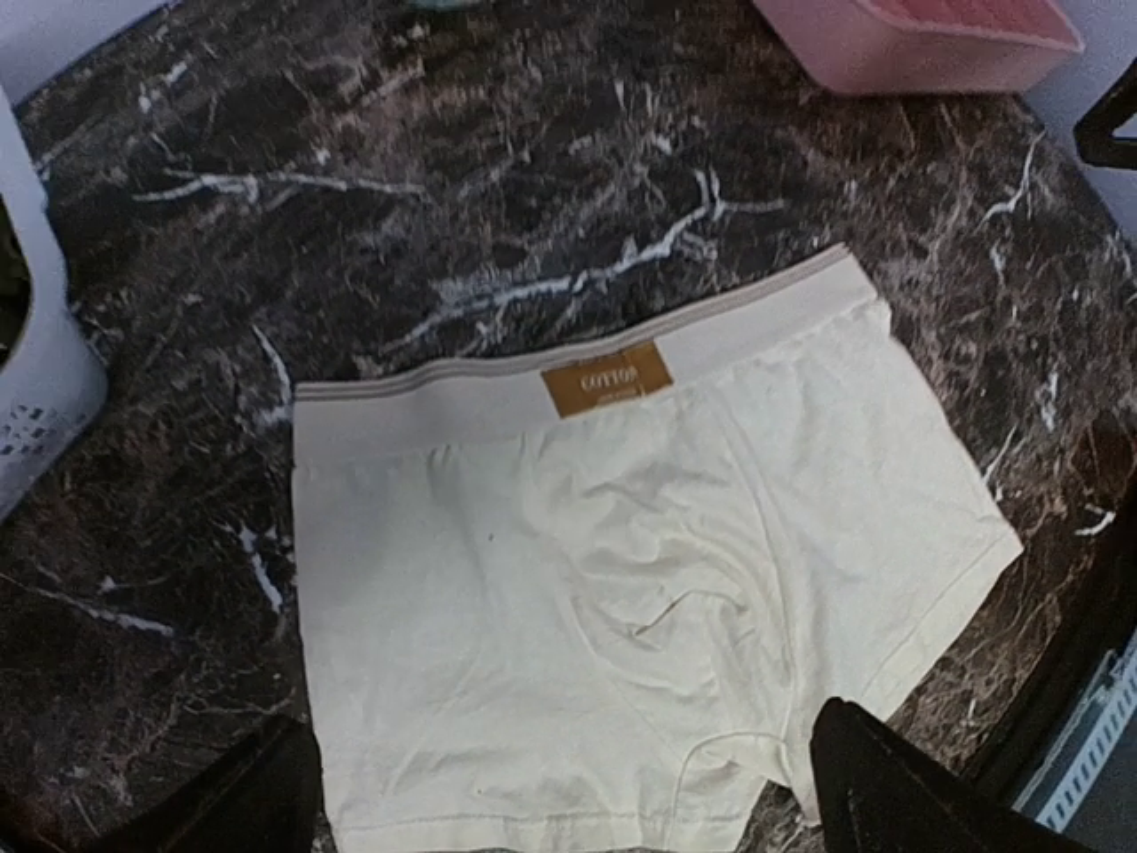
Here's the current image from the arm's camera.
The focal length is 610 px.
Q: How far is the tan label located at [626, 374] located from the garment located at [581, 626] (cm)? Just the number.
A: 11.1
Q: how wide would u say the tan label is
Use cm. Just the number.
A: 2.2
